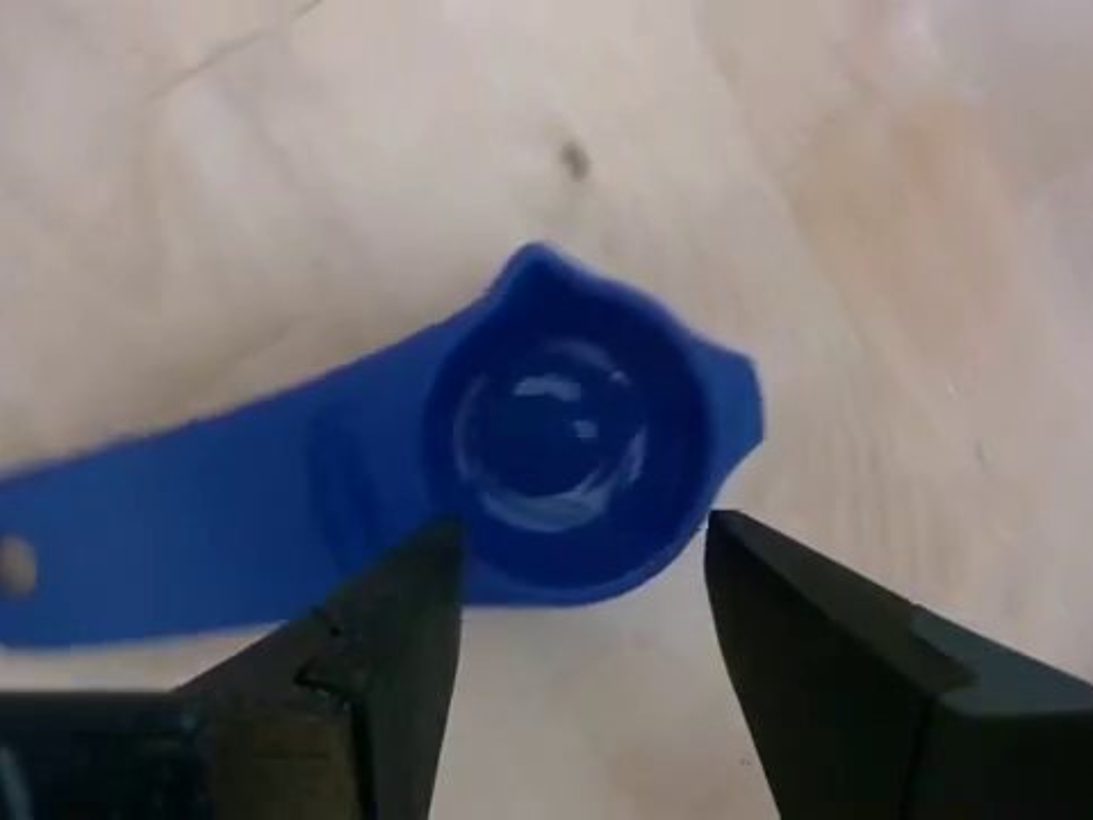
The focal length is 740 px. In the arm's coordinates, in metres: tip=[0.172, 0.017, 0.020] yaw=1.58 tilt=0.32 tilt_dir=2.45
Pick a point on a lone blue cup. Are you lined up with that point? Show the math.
Lone blue cup: pixel (574, 445)
Going straight down, the gripper lands at: (555, 515)
Error right in the picture ≈ 0.004 m
Error up in the picture ≈ 0.012 m
Picture right, in the arm's axes = (cos(yaw), sin(yaw)) = (cos(1.58), sin(1.58)) = (-0.009, 1.000)
Picture up, in the arm's axes = (-sin(yaw), cos(yaw)) = (-1.000, -0.009)
Move = error right * picture right + error up * picture up = 0.004 * (-0.009, 1.000) + 0.012 * (-1.000, -0.009) = (-0.012, 0.004) m
Target = tip + move = (0.172, 0.017) + (-0.012, 0.004) = (0.160, 0.021) m
Length of the move = sqrt((-0.012)^2 + 0.004^2) = 0.013 m
Lined up (within 0.02 m)? 0.013 < 0.02, so yes
